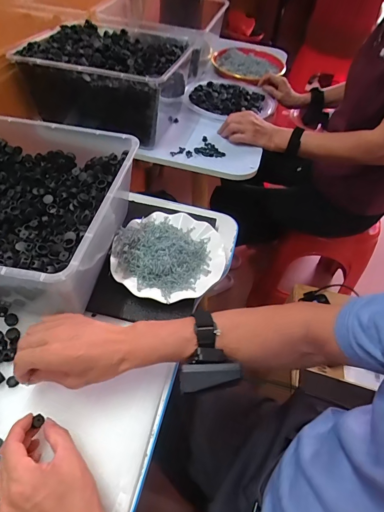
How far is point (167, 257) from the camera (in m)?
0.53
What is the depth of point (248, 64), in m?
1.00
